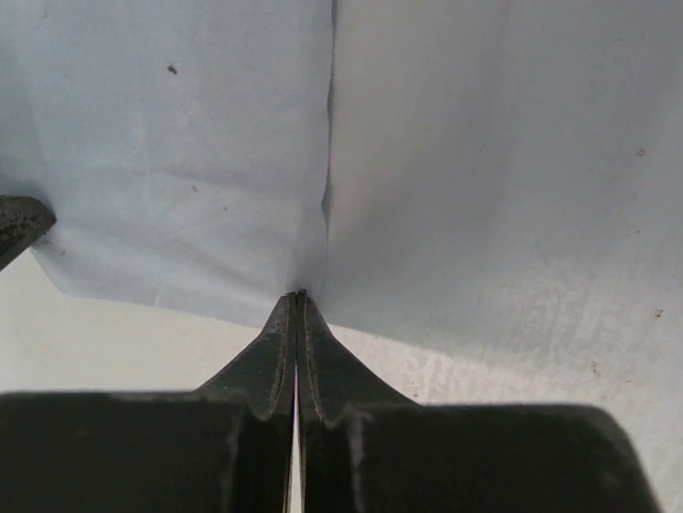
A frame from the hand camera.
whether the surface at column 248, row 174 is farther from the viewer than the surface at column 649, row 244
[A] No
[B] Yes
B
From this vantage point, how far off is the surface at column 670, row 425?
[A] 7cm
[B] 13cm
B
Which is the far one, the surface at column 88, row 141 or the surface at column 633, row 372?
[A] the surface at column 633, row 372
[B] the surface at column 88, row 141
B
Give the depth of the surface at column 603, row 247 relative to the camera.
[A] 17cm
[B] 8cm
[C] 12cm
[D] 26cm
C
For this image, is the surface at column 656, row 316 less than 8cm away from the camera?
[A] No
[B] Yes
A
